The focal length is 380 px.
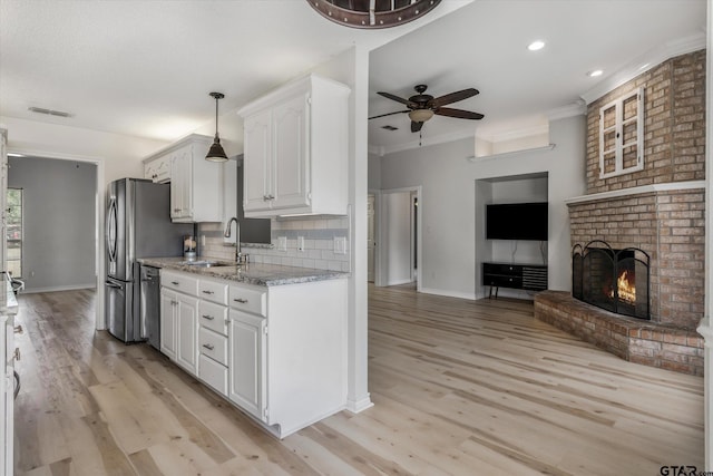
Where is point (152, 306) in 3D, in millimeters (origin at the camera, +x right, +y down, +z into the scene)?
(-2001, 665, 3691)

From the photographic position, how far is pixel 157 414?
97.0 inches

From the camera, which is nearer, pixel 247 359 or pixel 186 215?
pixel 247 359

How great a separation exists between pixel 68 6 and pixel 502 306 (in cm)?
590

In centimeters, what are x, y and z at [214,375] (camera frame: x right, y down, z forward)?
(-99, 95, 262)

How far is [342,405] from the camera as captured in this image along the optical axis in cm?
253

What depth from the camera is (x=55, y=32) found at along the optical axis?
2508 millimetres

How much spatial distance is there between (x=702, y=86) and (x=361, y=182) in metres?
3.35

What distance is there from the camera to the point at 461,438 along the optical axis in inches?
85.0

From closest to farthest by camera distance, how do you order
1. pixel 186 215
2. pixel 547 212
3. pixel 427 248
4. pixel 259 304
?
pixel 259 304 < pixel 186 215 < pixel 547 212 < pixel 427 248

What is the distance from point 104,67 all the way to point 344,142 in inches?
83.6

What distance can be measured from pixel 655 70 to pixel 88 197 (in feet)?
31.7

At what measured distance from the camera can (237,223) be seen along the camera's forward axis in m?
3.78

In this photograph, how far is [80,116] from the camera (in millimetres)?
4227

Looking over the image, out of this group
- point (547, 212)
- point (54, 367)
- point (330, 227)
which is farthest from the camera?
point (547, 212)

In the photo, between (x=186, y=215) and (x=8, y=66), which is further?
(x=186, y=215)

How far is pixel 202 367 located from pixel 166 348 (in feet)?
2.67

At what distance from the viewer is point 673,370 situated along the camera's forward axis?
3.16 metres

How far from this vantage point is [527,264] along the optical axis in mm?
6098

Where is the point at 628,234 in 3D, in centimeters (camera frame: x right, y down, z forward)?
(286, -4, 396)

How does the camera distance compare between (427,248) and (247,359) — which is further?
(427,248)

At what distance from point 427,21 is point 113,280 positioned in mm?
4201

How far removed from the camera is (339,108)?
8.42 feet
